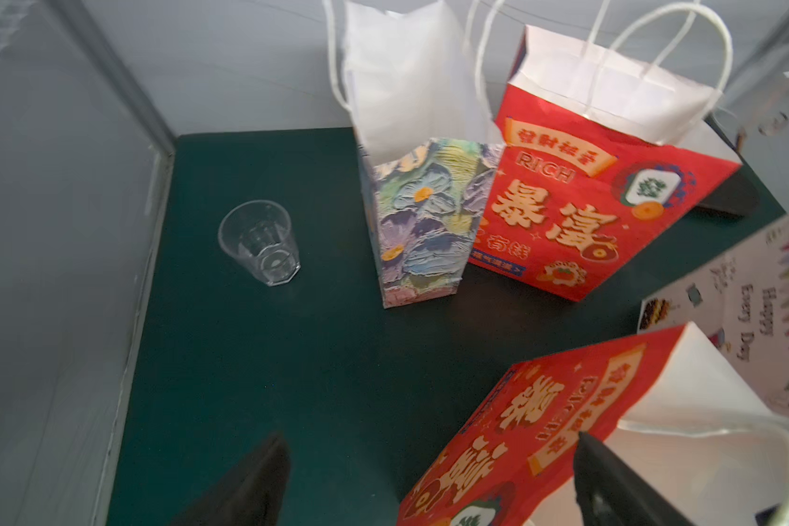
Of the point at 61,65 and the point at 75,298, the point at 61,65 is higher.
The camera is 43 cm above the tabletop.
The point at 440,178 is 22 cm above the tabletop.
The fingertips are 32 cm off the tabletop.
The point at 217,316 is 0 cm above the tabletop.
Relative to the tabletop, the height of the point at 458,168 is 24 cm.
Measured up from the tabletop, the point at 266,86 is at 7 cm.
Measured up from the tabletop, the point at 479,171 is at 24 cm.
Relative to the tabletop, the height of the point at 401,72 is 20 cm.
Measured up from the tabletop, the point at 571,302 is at 0 cm.
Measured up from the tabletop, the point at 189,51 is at 13 cm.
